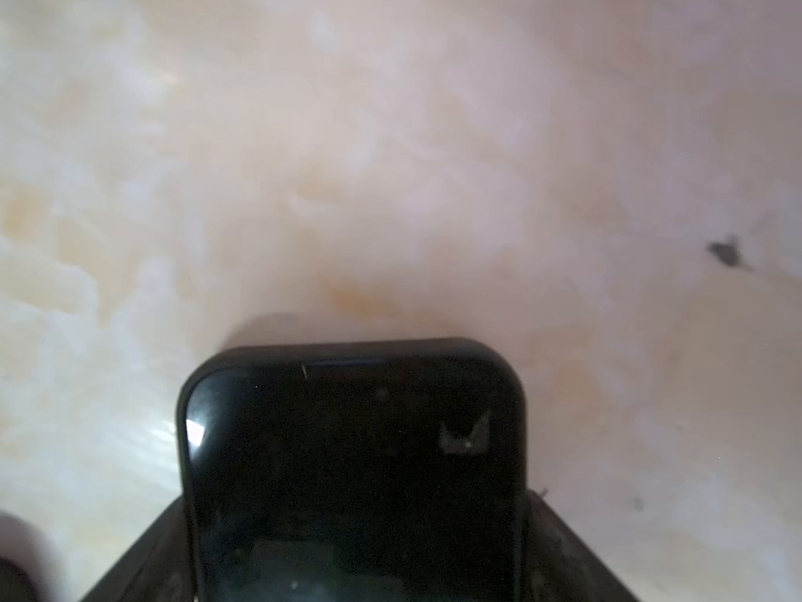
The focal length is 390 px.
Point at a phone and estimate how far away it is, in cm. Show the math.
Location: (355, 449)
Edges: (186, 498), (522, 498)
Apparent span = 522 - 186 = 336 px
Actual span ≈ 6.9 cm
Distance from the camera = focal length * actual span / apparent span = 390 * 6.9 / 336 = 8.0 cm
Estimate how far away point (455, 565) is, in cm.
8.0
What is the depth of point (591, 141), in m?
0.085
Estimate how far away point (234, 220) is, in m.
0.088
